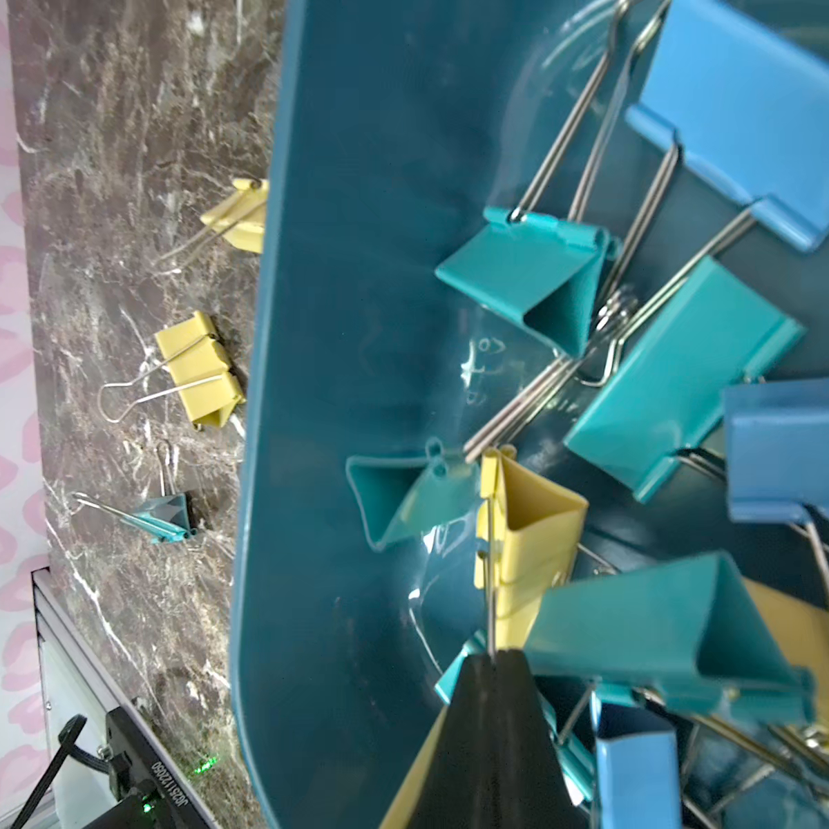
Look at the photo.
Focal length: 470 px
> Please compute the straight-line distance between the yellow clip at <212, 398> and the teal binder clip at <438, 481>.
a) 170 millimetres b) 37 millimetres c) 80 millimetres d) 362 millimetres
a)
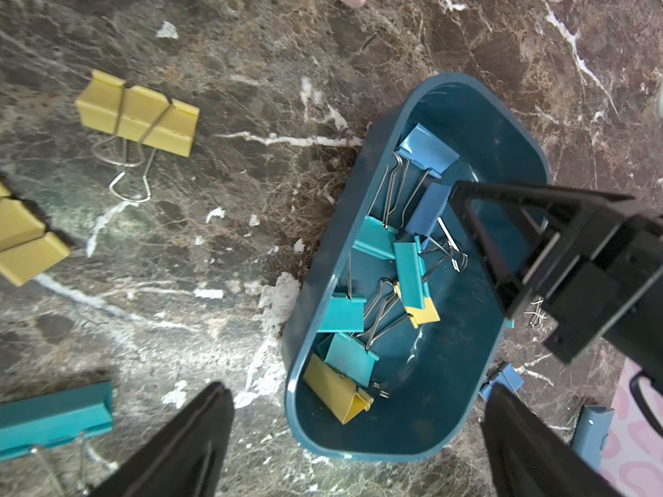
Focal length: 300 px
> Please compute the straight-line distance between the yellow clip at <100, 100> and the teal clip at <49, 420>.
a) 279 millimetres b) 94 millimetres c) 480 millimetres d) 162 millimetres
d)
